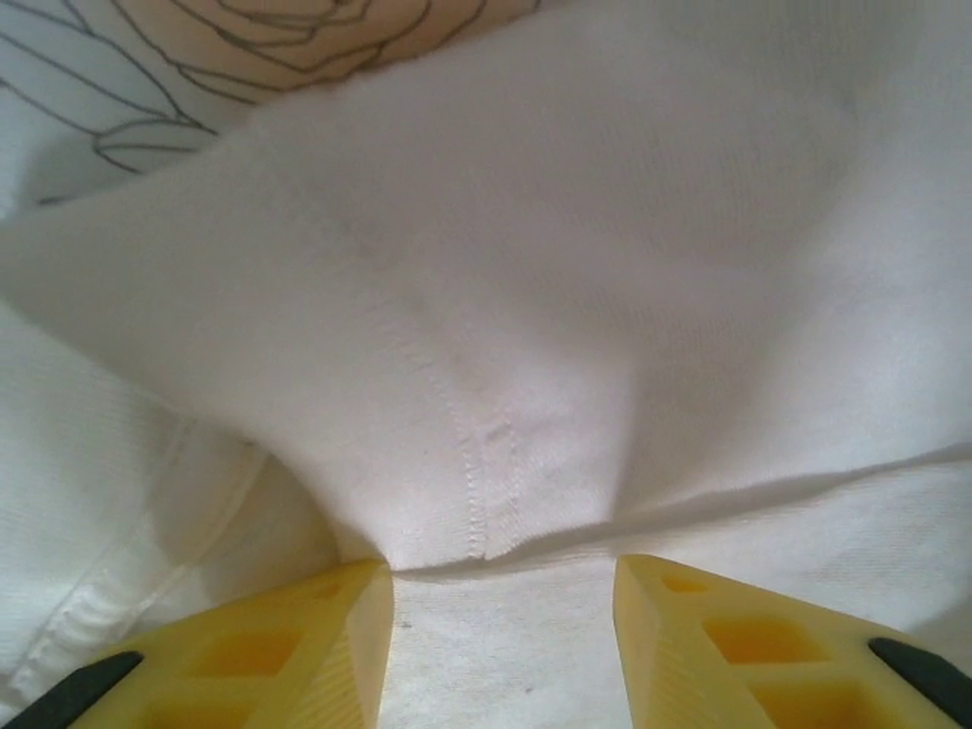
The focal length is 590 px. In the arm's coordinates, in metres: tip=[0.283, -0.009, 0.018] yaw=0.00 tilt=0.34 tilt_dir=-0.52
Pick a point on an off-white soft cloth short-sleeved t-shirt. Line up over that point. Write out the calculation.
Off-white soft cloth short-sleeved t-shirt: at (638, 258)
Where the gripper would land: (498, 570)
Error right in the image: about 0.019 m
Error up in the image: about 0.051 m
Image right, in the arm's axes = (cos(yaw), sin(yaw)) = (cos(0.00), sin(0.00)) = (1.000, 0.000)
Image up, in the arm's axes = (-sin(yaw), cos(yaw)) = (0.000, 1.000)
Move = error right * image right + error up * image up = 0.019 * (1.000, 0.000) + 0.051 * (0.000, 1.000) = (0.019, 0.051) m
Goal = tip + move = (0.283, -0.009) + (0.019, 0.051) = (0.302, 0.042) m
Length of the move = sqrt(0.019^2 + 0.051^2) = 0.054 m
Lined up to begin with (within 0.02 m)? 0.054 >= 0.02, so no
